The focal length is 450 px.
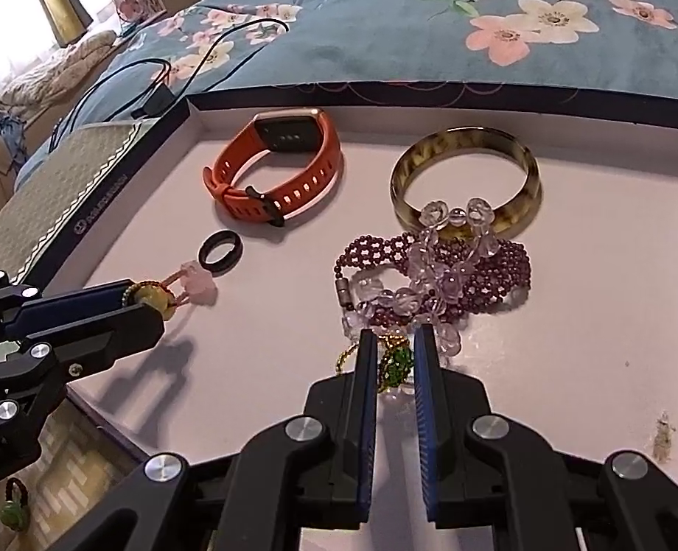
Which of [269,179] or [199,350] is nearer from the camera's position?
[199,350]

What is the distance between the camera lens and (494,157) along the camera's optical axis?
18.5 centimetres

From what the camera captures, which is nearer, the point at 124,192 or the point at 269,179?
the point at 269,179

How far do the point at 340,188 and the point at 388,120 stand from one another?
4.2cm

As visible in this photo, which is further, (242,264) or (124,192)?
(124,192)

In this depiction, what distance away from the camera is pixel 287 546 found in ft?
0.198

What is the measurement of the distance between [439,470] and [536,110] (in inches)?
6.12

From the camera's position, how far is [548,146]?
174 millimetres

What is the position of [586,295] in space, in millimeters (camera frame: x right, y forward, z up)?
(82, 135, -8)

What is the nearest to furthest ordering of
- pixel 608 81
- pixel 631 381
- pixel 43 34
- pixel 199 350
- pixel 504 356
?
pixel 631 381 → pixel 504 356 → pixel 199 350 → pixel 608 81 → pixel 43 34

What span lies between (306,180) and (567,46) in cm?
30.7

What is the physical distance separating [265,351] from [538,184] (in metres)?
0.122

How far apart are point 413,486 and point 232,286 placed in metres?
0.114

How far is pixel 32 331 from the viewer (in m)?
0.148

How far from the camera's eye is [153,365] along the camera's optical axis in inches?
7.18

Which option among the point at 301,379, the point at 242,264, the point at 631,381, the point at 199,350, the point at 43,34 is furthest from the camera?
the point at 43,34

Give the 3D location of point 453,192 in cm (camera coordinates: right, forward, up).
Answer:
(4.7, 18.0, 3.4)

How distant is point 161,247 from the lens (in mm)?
229

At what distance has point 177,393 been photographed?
0.556 feet

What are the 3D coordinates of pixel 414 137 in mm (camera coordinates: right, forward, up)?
(36, 208, 66)

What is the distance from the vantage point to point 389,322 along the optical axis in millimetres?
151

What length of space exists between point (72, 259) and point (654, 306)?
0.278 meters

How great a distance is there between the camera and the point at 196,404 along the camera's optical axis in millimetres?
164
